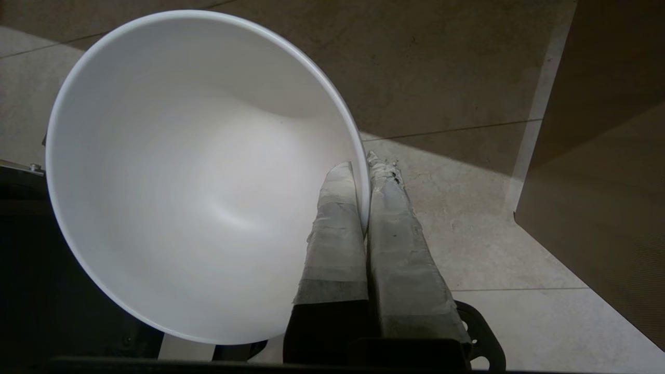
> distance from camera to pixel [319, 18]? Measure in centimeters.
69.7 centimeters
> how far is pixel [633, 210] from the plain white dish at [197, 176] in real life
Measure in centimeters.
38.8 centimeters
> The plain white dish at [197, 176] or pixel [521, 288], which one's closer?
The plain white dish at [197, 176]
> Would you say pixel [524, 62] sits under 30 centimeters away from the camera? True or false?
False
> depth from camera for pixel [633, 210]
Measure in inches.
12.5 inches
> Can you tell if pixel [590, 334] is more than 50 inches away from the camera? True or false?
False
